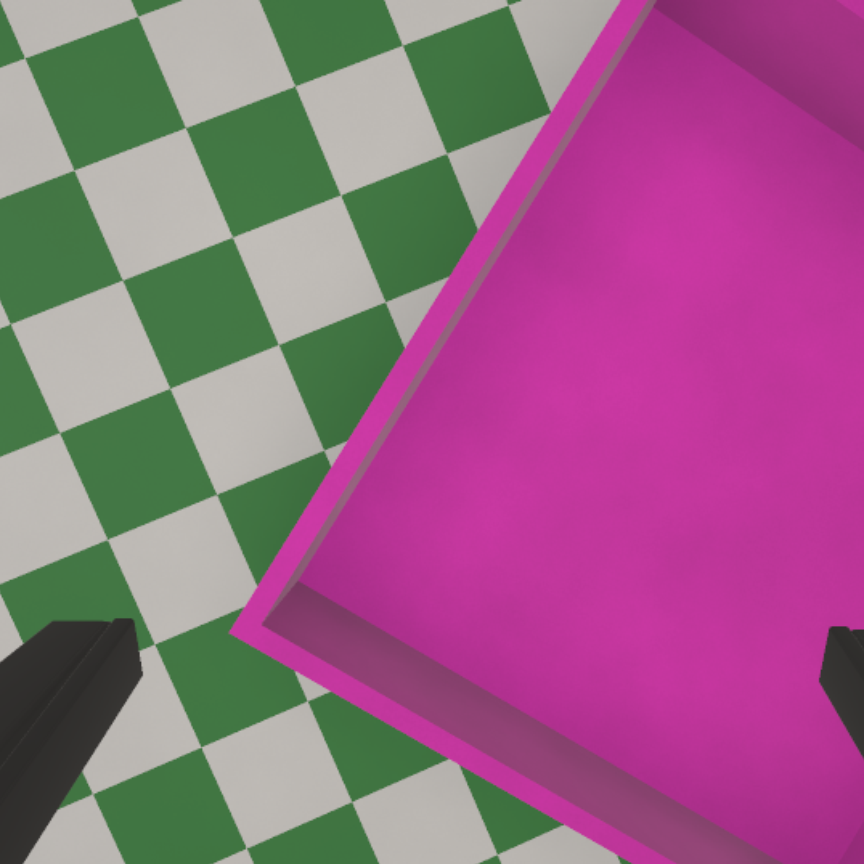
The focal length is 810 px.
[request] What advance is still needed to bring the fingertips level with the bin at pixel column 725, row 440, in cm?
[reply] 16.7
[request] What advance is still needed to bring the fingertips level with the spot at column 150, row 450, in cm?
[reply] 15.8
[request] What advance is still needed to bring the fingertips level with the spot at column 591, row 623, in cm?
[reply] 14.5
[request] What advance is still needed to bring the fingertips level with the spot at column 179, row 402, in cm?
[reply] 16.3
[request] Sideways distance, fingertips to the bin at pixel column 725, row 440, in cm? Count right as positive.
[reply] +7.5
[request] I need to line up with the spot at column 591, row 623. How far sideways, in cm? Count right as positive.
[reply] +3.1
